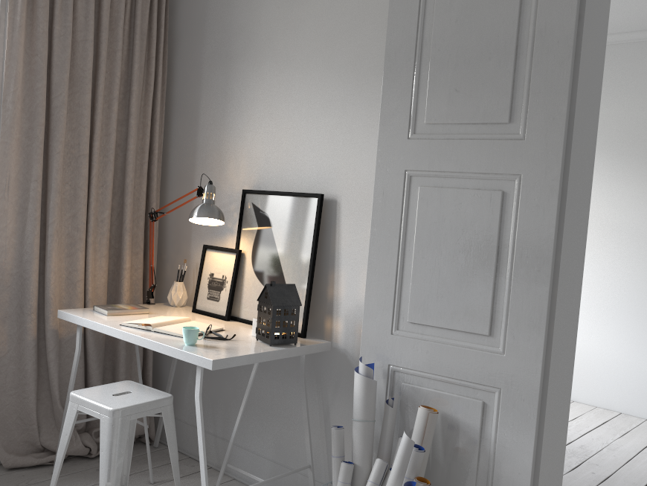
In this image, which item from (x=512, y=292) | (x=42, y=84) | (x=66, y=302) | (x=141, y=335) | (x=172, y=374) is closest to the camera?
(x=512, y=292)

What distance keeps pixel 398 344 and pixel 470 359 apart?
27cm

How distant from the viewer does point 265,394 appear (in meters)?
3.06

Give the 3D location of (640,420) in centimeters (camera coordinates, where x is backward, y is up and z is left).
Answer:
(-476, -127, -227)

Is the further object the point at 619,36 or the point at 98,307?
the point at 619,36

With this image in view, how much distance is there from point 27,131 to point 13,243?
51 cm

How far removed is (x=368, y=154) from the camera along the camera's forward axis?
2.69 metres

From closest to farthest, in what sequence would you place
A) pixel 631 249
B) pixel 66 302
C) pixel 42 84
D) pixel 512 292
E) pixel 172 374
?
pixel 512 292
pixel 42 84
pixel 66 302
pixel 172 374
pixel 631 249

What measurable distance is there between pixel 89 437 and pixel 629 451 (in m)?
3.15

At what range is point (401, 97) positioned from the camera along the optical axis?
2416 mm

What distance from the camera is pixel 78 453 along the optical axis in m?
3.19

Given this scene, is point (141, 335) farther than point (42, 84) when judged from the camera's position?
No

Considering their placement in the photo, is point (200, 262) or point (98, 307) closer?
point (98, 307)

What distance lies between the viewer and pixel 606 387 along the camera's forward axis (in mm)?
5000

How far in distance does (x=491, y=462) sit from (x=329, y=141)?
142 centimetres

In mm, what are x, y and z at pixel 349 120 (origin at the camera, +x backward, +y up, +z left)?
(-2756, 509, -110)

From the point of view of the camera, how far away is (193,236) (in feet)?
11.2

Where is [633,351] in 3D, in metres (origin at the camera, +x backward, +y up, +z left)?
(-4.88, -0.80, -2.27)

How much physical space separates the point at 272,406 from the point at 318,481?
396 mm

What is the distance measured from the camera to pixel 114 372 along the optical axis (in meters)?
3.38

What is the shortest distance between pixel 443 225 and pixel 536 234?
1.05 ft

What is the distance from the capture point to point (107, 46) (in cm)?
327

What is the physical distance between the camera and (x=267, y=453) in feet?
9.99
